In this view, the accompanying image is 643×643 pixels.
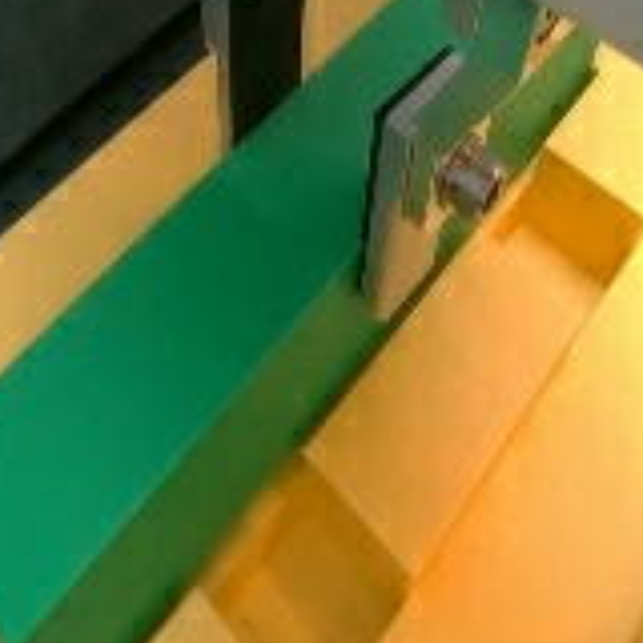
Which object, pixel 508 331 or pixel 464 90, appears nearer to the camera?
pixel 464 90

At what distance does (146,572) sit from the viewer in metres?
0.117

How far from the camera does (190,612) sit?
131mm

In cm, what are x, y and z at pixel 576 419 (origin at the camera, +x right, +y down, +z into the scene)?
(6.4, 1.9, 16.2)

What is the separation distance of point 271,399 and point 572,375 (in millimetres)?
85

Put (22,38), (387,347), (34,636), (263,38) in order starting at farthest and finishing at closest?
(22,38) → (387,347) → (263,38) → (34,636)

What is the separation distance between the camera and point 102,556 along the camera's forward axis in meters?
0.102

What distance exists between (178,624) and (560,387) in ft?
0.342

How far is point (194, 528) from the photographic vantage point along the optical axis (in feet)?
0.414

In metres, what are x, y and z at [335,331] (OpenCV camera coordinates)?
(0.003, 0.002, 0.138)

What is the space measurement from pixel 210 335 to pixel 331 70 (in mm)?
64

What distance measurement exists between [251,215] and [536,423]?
83 mm

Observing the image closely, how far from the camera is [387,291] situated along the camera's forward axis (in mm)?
129

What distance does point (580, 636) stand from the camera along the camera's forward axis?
0.458 ft

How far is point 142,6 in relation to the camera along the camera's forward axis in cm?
28.6

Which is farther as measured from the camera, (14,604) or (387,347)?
(387,347)

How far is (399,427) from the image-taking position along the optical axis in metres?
0.150

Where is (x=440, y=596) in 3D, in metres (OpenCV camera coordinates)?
(0.027, 0.047, 0.143)

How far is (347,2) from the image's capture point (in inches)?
8.69

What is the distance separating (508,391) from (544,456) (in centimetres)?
1.6

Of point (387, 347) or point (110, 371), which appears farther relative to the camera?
point (387, 347)

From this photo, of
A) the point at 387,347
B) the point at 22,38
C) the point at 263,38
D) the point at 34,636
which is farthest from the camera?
the point at 22,38

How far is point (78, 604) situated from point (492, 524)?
9.4 cm
